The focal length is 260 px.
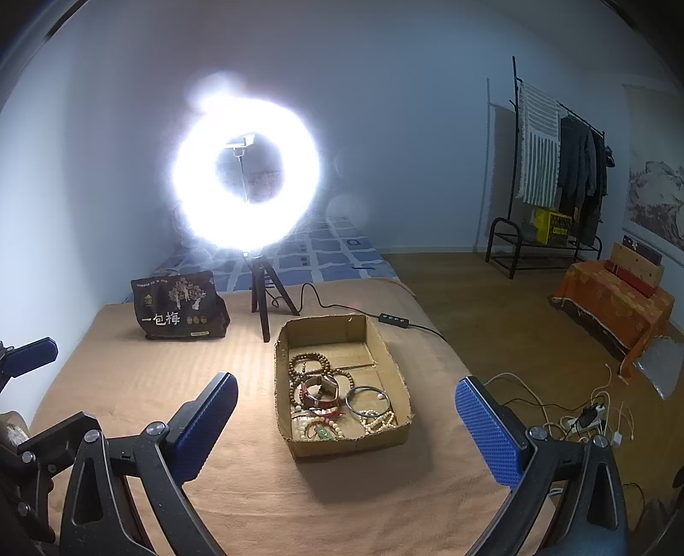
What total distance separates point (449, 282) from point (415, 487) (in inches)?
57.10

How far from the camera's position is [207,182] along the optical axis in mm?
436

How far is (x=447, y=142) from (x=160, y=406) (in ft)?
7.042

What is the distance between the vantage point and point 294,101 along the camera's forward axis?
1.344 m

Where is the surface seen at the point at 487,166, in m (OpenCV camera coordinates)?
(1.165, -1.068, 1.727)

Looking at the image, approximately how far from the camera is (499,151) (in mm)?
1665

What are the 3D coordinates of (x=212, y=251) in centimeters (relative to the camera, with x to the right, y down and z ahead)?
(-61.9, -21.5, 110.8)

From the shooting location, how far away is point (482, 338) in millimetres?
1049

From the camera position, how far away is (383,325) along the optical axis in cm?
59.0

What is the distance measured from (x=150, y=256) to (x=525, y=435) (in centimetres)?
128.9

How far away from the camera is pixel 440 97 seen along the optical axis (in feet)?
4.673

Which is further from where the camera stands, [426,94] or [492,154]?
[492,154]

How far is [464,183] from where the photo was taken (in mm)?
1785

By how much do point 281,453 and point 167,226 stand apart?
1263mm

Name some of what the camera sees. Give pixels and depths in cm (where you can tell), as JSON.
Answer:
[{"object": "metal bangle", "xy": [367, 399]}, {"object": "clothes rack", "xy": [551, 171], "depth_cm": 136.9}]

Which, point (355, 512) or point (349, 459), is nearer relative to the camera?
point (355, 512)

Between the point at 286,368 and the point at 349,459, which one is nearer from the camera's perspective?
the point at 349,459

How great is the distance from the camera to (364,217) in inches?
71.78
